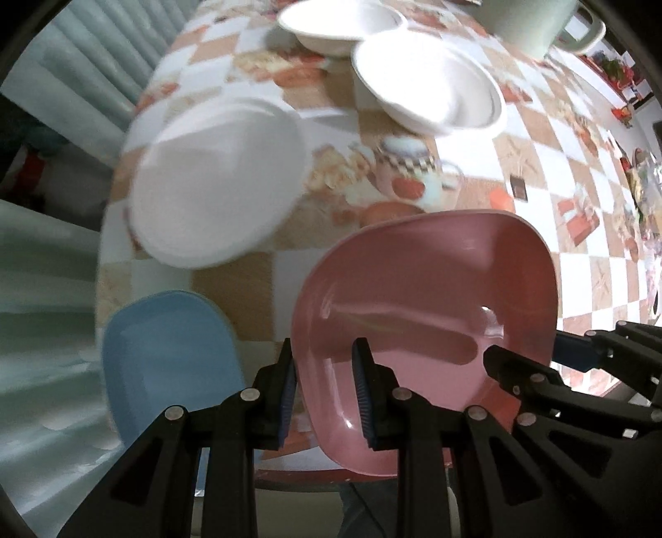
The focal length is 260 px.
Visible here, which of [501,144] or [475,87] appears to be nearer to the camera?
[475,87]

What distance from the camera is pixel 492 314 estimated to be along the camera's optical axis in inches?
4.54

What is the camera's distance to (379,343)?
4.55 inches

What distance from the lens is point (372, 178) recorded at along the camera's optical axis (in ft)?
0.573

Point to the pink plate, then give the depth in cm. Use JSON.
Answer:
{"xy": [426, 331], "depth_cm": 11.6}

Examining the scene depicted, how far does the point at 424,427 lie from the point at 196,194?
0.201 m

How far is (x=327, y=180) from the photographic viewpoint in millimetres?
176

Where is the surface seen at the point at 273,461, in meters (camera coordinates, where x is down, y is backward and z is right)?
(0.144, -0.164, -0.042)

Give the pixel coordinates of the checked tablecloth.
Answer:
(534,137)

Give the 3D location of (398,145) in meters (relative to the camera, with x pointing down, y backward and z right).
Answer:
(-0.108, -0.176, 0.057)

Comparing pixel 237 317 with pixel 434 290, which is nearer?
pixel 434 290

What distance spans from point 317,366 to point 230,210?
13.1 centimetres

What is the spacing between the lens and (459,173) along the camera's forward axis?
0.566ft

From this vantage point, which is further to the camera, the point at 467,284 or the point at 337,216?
the point at 337,216

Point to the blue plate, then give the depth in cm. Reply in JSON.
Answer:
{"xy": [166, 368], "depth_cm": 15.8}

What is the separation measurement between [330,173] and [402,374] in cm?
14.4

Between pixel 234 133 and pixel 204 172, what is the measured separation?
38 millimetres

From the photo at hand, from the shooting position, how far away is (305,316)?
0.344ft

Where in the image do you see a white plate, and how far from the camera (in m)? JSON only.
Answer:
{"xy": [219, 182], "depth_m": 0.175}

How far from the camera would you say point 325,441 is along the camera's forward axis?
0.105 meters

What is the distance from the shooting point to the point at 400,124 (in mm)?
171
